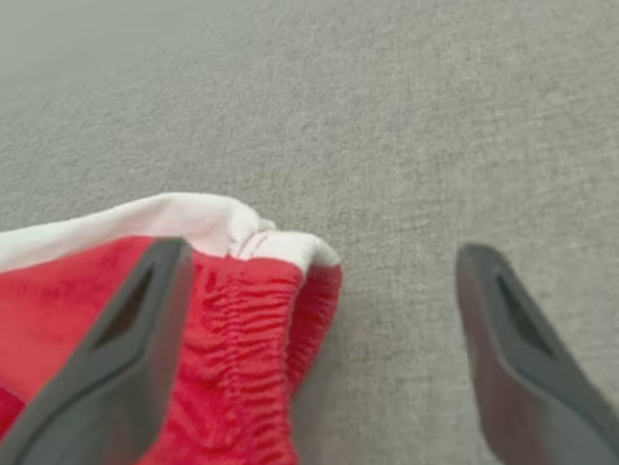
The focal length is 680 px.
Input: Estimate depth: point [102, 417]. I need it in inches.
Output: 3.0 inches
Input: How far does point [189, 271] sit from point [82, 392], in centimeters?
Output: 2.7 centimeters
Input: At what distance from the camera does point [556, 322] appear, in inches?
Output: 5.7 inches
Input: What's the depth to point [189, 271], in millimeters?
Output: 99 millimeters
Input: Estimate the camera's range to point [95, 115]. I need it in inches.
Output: 12.4 inches
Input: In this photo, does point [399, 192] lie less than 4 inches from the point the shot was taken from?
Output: no
